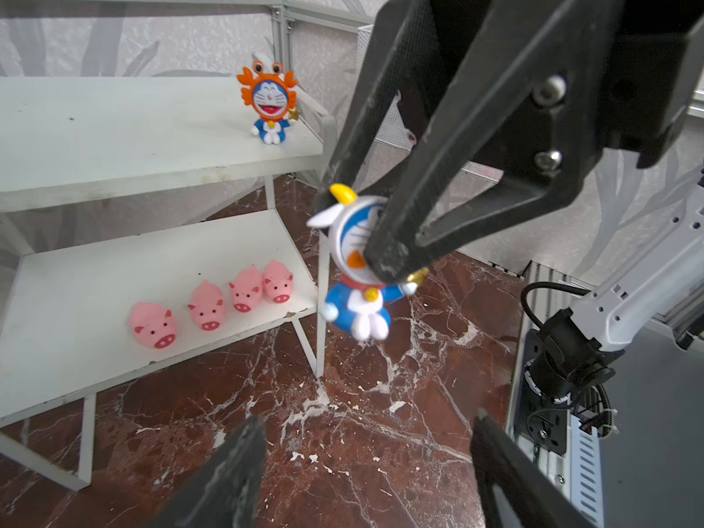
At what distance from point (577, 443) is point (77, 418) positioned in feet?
2.255

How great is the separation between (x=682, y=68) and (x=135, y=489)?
1.720 feet

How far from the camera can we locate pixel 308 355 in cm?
48.5

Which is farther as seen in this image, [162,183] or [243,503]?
[162,183]

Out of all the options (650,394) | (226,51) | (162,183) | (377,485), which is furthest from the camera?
(226,51)

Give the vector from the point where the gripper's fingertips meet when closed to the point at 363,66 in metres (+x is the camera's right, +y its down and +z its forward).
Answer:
(0.000, -0.114, 0.007)

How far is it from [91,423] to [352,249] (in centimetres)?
49.1

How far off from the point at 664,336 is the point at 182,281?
0.875m

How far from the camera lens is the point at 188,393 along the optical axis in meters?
0.434

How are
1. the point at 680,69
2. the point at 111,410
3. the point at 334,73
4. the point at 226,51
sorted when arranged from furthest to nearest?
the point at 334,73
the point at 226,51
the point at 111,410
the point at 680,69

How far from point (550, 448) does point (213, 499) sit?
500 mm

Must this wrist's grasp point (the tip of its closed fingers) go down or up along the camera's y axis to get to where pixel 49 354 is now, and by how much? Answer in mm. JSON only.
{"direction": "down", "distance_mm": 27}

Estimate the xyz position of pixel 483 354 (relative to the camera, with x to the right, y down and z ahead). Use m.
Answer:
(0.235, 0.151, 0.512)

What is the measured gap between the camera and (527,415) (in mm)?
433

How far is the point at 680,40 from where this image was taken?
0.067 meters

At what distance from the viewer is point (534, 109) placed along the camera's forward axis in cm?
8.1

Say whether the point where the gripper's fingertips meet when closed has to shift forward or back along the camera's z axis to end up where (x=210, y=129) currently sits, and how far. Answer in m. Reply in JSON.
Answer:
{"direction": "forward", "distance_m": 0.150}

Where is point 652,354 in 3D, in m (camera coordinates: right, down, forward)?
(0.581, 0.163, 0.537)

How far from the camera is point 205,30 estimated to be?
592mm

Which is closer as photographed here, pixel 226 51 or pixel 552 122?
pixel 552 122

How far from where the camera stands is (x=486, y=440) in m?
0.080

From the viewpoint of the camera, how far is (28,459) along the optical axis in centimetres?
28.3

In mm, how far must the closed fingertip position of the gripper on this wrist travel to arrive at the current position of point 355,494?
344

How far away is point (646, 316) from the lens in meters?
0.321

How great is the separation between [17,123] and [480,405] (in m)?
0.571

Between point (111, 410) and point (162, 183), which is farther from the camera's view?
point (111, 410)

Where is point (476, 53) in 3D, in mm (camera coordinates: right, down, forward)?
(31, -49, 72)
